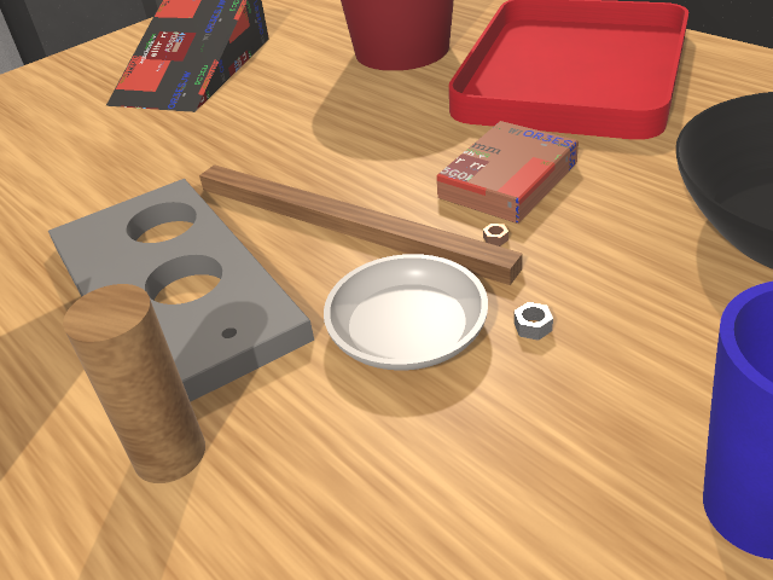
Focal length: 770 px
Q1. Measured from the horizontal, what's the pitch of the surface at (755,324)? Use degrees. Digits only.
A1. 85

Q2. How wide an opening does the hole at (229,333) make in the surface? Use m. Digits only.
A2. 0.006

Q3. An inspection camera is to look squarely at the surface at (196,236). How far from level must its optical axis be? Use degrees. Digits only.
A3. 90

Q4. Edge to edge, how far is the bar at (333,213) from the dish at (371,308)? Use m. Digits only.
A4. 0.009

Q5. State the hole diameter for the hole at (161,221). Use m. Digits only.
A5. 0.032

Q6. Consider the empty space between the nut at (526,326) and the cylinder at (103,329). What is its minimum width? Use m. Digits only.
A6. 0.120

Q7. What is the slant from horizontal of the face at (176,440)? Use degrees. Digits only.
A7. 90

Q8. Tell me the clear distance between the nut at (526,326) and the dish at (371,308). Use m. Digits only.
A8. 0.011

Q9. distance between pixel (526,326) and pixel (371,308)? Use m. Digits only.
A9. 0.062

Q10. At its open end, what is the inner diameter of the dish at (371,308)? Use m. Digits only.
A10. 0.058

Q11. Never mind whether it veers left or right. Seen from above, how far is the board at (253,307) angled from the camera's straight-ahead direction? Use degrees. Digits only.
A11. 28

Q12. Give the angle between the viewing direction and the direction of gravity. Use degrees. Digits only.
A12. 50

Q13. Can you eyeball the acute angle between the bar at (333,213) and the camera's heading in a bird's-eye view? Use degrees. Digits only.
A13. 53

